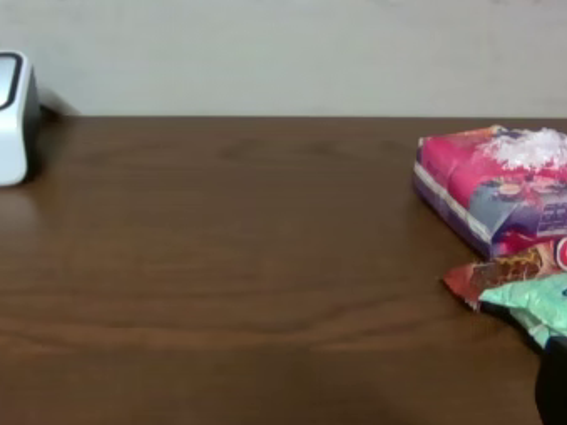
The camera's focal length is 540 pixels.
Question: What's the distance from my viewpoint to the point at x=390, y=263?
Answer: 40.3 centimetres

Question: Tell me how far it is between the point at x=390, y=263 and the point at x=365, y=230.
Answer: 4.3 centimetres

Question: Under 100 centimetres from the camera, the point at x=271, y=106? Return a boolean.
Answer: true

